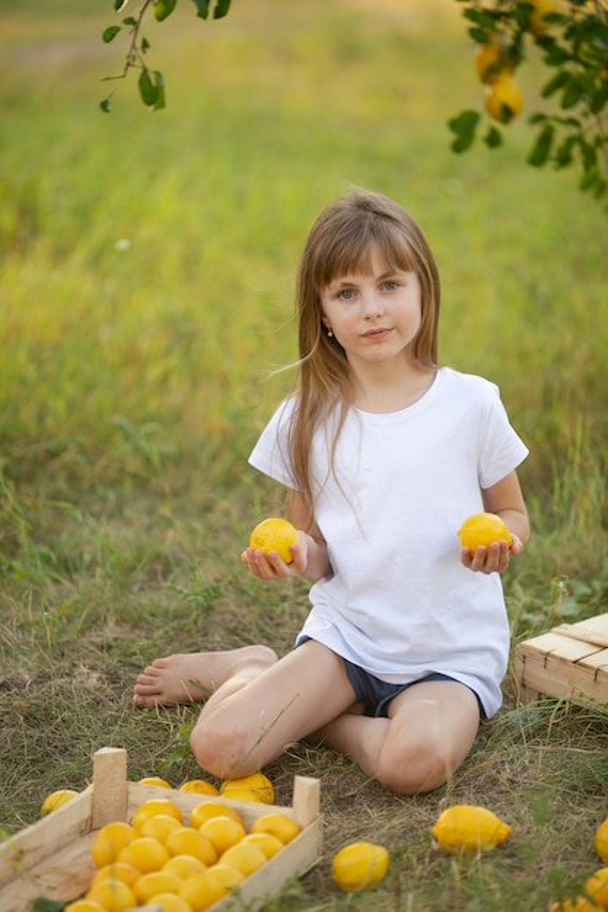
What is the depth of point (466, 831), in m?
2.08
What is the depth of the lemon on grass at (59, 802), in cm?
217.1
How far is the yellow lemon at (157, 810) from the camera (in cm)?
208.0
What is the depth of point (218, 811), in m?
2.07
